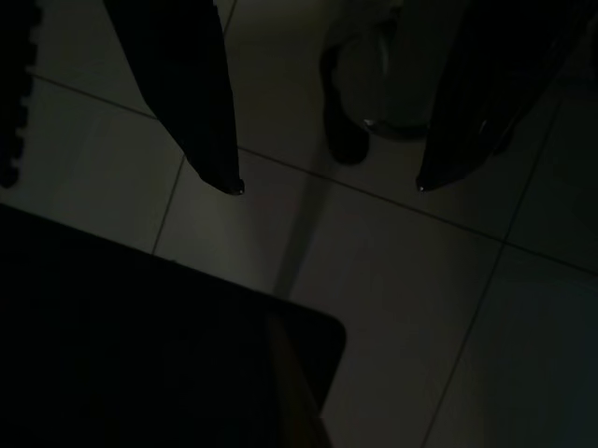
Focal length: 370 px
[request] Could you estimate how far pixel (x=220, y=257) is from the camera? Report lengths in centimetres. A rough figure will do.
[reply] 68 centimeters
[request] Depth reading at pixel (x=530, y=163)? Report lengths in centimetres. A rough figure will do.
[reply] 65 centimeters
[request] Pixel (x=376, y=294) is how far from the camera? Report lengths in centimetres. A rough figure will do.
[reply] 68 centimeters
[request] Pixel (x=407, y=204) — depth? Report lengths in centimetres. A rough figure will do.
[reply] 66 centimeters
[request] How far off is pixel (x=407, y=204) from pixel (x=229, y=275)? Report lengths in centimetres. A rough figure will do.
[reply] 35 centimeters
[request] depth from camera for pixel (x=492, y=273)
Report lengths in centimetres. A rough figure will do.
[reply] 67 centimeters
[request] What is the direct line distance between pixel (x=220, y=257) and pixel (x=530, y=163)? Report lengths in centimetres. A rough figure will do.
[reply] 57 centimeters
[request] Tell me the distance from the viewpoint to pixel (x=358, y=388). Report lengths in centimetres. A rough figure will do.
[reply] 70 centimeters
